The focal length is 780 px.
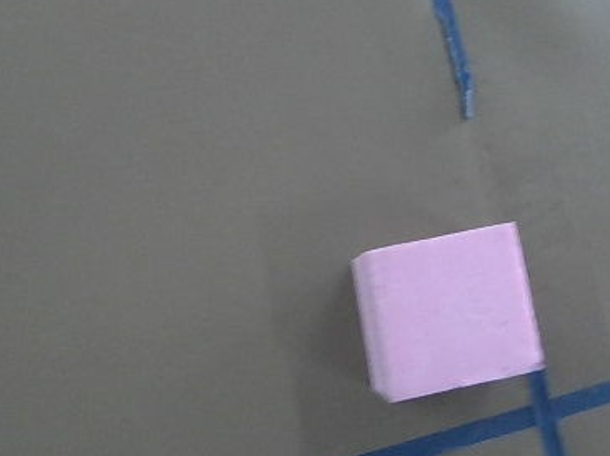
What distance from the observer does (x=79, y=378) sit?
35.7 cm

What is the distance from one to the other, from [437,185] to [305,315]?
0.089 meters

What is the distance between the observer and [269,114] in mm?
374

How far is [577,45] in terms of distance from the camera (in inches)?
15.19

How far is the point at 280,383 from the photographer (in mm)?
358

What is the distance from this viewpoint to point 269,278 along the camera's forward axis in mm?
364

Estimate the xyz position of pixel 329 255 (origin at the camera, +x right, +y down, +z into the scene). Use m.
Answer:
(0.012, 0.013, 0.367)

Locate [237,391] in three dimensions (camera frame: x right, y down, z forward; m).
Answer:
(-0.030, 0.073, 0.357)

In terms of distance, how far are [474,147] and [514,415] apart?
0.129 meters

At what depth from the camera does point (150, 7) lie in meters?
0.377

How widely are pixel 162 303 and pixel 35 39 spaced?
5.46 inches

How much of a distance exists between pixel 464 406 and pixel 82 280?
18.3 centimetres

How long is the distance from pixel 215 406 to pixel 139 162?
0.117 meters

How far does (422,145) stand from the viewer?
376mm

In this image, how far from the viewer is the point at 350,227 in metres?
0.369

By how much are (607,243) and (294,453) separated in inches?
7.11

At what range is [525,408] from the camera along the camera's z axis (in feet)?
1.186

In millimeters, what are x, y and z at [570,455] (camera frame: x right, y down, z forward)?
(124, 106, 360)
